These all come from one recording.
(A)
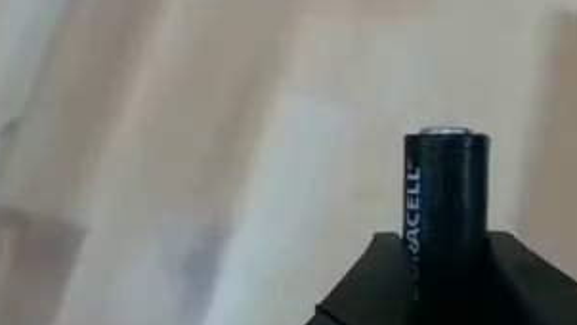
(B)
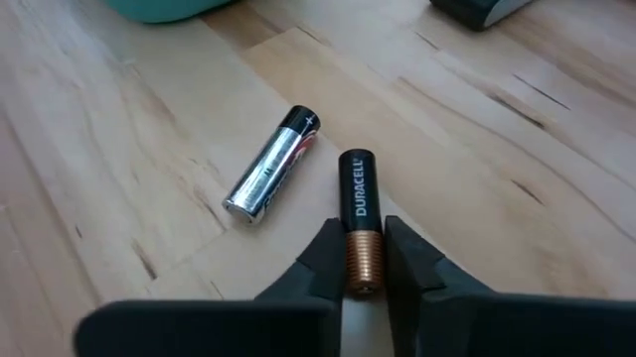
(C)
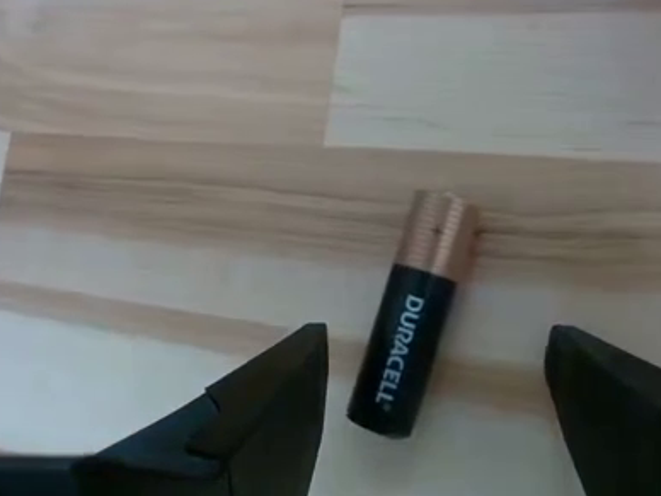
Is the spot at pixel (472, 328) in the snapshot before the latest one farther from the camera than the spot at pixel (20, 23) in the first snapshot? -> No.
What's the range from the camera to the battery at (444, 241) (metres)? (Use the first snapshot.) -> 0.097 m.
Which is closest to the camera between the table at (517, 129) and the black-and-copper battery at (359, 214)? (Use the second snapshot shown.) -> The black-and-copper battery.
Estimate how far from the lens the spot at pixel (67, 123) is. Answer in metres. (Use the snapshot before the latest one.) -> 0.135 m.
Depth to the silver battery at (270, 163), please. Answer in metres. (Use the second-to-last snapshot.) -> 0.114 m.
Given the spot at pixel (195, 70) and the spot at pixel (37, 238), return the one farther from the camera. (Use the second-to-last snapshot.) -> The spot at pixel (195, 70).
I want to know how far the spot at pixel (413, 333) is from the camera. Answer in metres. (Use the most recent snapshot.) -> 0.104 m.
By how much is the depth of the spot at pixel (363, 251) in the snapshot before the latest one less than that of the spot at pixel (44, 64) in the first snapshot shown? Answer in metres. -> 0.124 m.
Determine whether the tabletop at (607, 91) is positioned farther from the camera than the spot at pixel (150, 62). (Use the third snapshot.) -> No.
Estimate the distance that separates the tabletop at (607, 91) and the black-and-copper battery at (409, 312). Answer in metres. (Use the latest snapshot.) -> 0.061 m.
